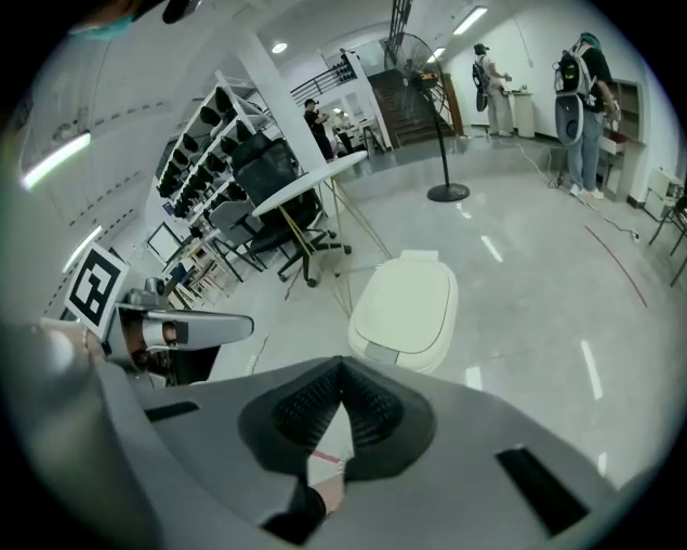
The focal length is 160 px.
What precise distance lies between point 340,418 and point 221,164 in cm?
225.4

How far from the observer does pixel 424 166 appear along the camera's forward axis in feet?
5.006

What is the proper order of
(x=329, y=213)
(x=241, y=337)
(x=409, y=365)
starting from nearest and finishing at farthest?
(x=241, y=337), (x=409, y=365), (x=329, y=213)

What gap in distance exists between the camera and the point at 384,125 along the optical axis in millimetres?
2497

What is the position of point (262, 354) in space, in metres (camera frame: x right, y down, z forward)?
(-0.522, 0.510, 0.927)

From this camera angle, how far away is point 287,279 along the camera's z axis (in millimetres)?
1400

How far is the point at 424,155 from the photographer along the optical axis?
5.428 feet

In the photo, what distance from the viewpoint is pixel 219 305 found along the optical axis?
5.523 feet

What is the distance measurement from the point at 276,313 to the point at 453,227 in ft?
4.708

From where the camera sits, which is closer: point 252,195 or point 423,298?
point 423,298

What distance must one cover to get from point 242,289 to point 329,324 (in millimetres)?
1307

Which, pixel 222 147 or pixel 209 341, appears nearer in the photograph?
pixel 209 341

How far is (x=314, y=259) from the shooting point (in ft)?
4.766

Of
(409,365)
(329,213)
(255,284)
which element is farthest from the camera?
(329,213)

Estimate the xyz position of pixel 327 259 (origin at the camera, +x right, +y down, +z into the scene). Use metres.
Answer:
(-0.137, -0.132, 1.367)

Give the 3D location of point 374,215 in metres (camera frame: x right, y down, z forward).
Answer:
(0.314, -0.593, 1.568)

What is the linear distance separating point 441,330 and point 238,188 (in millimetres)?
2054

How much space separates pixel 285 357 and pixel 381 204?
171.4cm

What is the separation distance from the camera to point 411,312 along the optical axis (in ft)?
1.047

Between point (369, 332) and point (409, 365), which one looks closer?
point (409, 365)

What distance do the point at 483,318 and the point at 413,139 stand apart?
379.8cm

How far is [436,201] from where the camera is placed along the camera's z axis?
4.347 feet

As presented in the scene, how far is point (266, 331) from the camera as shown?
3.466 feet
